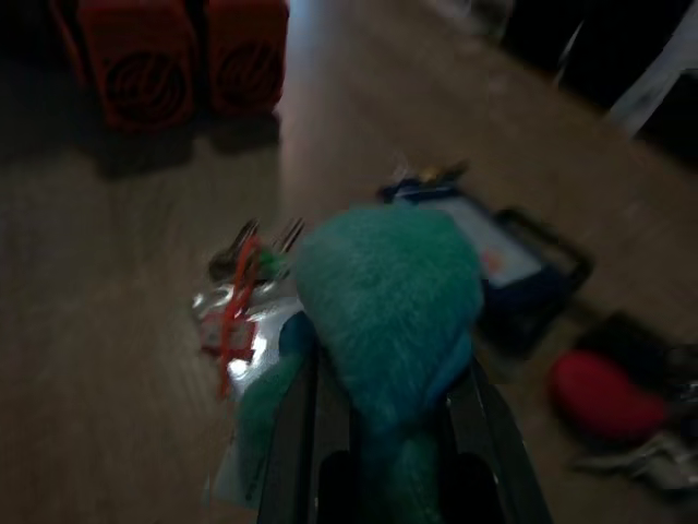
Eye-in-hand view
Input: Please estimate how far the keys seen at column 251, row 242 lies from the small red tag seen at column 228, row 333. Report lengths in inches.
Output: They're about 2.4 in apart.
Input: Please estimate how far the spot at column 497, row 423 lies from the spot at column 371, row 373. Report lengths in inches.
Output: They're about 0.9 in apart.
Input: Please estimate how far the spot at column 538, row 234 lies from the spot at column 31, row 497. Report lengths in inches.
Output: They're about 11.9 in apart.
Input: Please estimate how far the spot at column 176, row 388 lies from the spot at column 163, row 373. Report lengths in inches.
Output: They're about 0.4 in apart.
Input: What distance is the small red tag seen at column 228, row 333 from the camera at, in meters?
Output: Somewhere near 0.208 m.
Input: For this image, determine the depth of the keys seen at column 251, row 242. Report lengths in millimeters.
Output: Roughly 249 mm.
